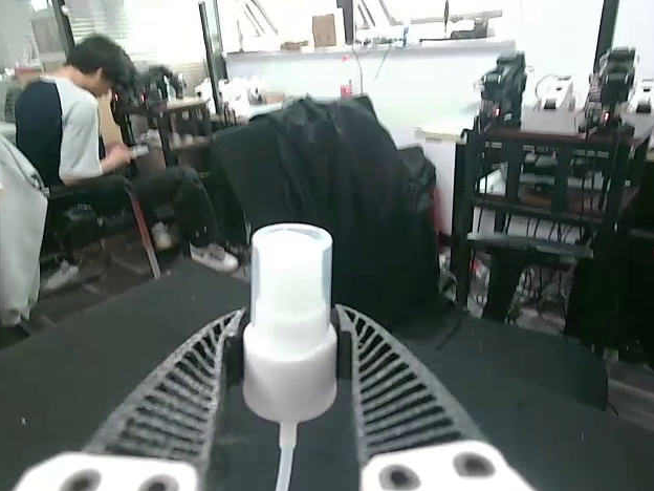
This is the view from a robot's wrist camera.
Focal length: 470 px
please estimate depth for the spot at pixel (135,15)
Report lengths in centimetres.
235.9 centimetres
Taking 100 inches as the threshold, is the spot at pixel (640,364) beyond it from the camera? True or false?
false
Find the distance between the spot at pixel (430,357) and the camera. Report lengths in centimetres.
49.0 centimetres
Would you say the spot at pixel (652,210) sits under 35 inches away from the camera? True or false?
false
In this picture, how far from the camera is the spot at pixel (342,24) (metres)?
2.185 metres
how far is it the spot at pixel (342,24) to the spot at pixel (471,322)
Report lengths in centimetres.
167.0 centimetres
